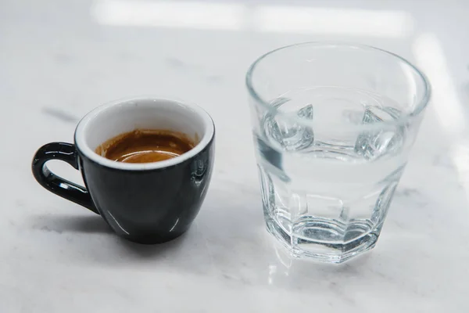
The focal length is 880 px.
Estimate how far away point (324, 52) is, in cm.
44.1
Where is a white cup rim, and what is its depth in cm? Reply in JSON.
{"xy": [142, 165], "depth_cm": 38.6}
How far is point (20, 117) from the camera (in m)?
0.524
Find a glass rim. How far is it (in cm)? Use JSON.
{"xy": [352, 126], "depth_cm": 36.9}
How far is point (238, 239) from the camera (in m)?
0.430
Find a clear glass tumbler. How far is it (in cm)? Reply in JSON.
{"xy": [332, 142], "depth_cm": 42.9}
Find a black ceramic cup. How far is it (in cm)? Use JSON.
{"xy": [135, 184], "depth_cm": 38.9}
